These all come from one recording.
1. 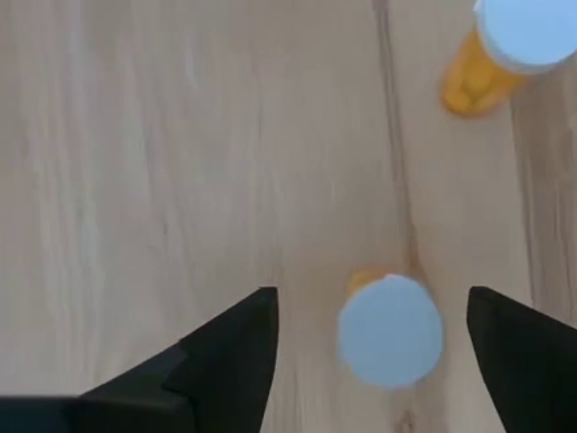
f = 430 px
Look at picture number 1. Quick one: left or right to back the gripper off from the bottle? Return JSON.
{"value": "left"}
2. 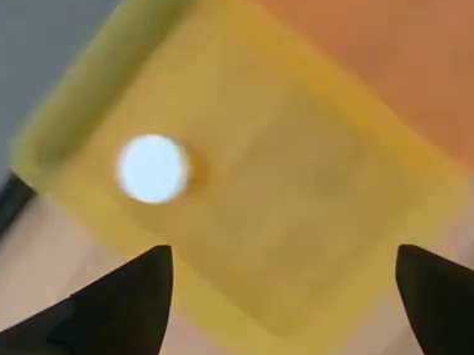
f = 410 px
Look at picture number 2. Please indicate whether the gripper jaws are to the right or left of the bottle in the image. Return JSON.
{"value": "right"}
